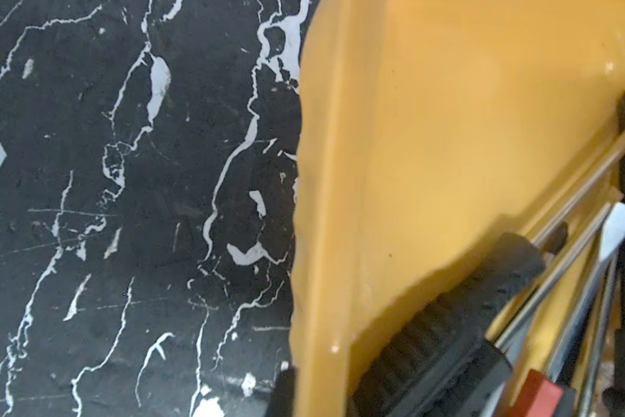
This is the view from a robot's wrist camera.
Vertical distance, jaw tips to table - 73 mm
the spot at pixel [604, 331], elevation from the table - 29 mm
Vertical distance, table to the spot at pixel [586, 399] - 30 mm
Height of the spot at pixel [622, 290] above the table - 30 mm
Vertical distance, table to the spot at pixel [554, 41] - 38 mm
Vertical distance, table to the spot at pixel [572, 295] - 29 mm
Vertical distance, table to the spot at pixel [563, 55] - 36 mm
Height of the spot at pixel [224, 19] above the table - 0 mm
